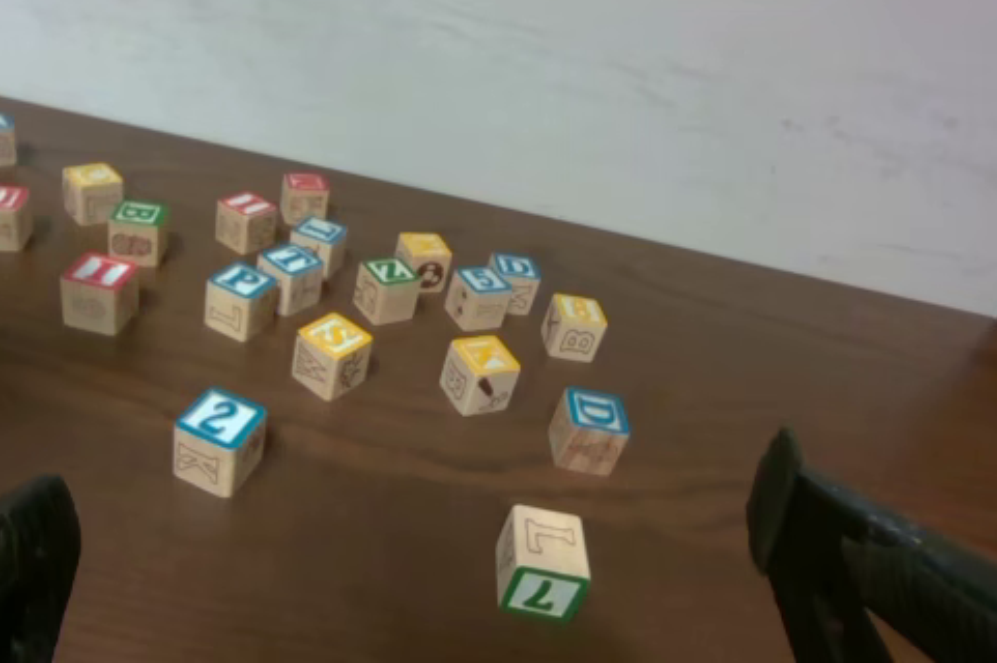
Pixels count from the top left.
The correct sideways move for the gripper to line up with the yellow-faced cube at (332,353) is to the left.
Keeping the gripper fixed, to line up with it the green-lettered cube at (544,577) would have to be pushed in this view to the left.
Toward the yellow-faced cube at (332,353), the green-lettered cube at (544,577) must move in the image in this vertical direction: up.
